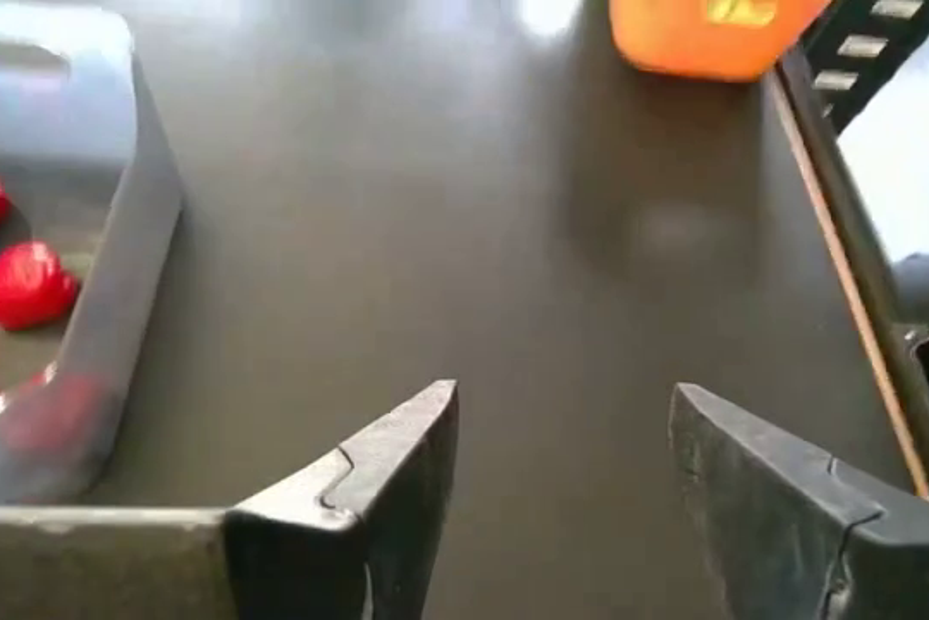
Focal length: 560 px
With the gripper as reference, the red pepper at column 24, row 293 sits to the left.
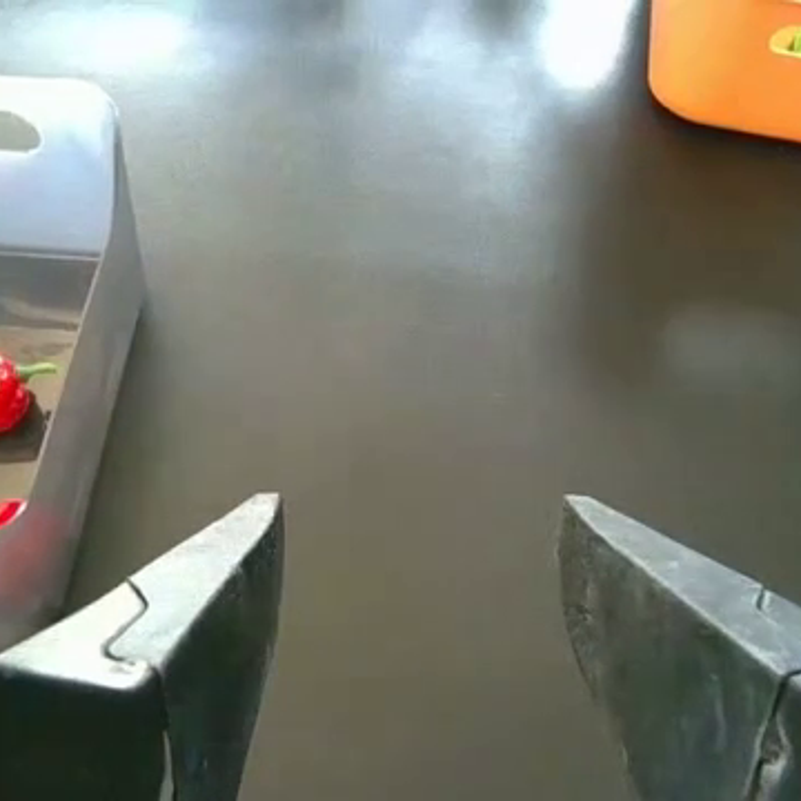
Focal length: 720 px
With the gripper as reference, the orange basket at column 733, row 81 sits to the right.
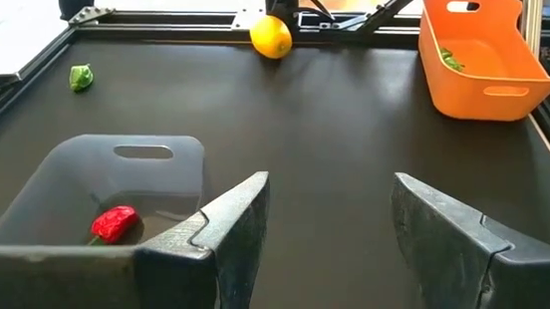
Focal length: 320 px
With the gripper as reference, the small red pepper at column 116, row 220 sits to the left.
